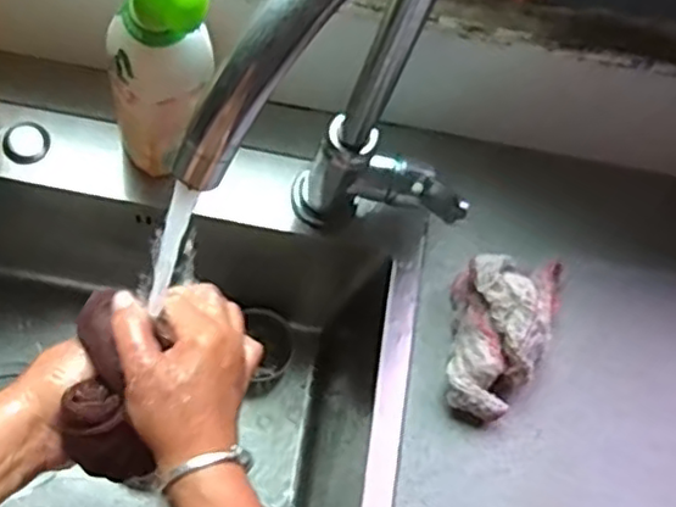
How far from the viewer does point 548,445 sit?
1.974ft

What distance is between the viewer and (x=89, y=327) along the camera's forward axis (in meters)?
0.44

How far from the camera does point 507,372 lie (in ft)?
1.91

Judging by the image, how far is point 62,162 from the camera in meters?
0.62

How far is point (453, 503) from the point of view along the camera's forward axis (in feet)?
1.87

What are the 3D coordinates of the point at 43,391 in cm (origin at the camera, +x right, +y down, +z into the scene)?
(-17.8, 8.3, 41.7)

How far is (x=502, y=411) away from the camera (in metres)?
0.58

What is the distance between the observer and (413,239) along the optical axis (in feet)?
2.12

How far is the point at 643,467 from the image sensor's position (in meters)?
0.62

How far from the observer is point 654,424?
0.63 meters

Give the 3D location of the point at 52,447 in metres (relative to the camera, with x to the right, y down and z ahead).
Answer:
(-0.173, 0.118, 0.418)

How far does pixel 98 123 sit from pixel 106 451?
1.094ft

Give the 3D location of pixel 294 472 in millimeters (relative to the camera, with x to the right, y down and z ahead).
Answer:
(-48, 225, 746)
